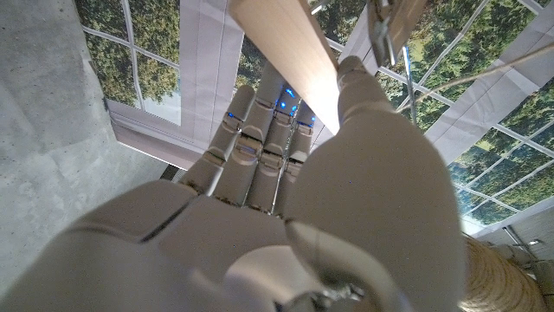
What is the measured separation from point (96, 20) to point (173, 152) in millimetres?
402

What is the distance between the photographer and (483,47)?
433 mm

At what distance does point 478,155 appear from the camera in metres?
0.603

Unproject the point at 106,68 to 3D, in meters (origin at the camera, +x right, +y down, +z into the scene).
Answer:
(-0.511, -0.254, 0.564)

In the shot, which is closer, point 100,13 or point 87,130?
point 100,13

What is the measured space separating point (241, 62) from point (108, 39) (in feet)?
1.162

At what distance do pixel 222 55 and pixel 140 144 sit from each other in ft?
1.680

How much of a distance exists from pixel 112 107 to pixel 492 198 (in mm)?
1384

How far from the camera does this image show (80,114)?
658 mm

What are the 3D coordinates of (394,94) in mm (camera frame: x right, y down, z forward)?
(304, -168, 514)

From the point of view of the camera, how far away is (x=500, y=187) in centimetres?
67.2

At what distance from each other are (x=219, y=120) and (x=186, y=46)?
0.208 m

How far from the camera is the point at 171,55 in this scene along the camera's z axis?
0.518 meters

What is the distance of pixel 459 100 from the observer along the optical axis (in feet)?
1.669

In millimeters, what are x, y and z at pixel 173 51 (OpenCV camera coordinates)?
(-284, -273, 511)

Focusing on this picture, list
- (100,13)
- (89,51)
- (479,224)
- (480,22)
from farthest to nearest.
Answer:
(479,224) → (89,51) → (100,13) → (480,22)

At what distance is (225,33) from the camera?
46.9 cm

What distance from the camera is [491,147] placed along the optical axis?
22.99 inches

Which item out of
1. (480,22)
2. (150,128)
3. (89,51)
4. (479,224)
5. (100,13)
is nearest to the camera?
(480,22)

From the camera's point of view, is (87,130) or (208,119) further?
(87,130)

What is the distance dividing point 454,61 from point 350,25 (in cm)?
26.5

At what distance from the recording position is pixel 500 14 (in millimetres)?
396

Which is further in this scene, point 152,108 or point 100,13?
point 152,108
